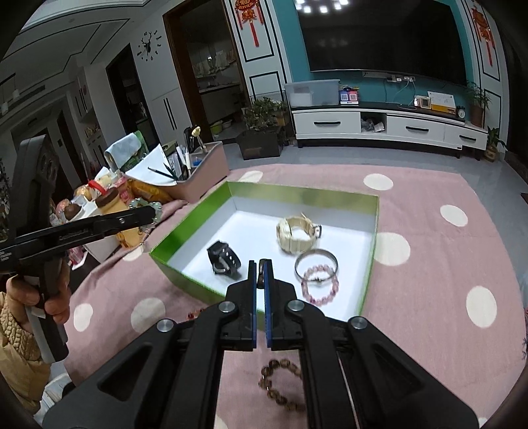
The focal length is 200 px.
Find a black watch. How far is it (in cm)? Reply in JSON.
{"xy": [224, 259], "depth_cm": 25.2}
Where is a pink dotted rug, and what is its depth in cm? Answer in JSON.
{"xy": [424, 261], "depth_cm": 22.2}
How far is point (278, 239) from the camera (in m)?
0.329
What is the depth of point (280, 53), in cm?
151.8
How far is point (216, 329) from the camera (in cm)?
6.6
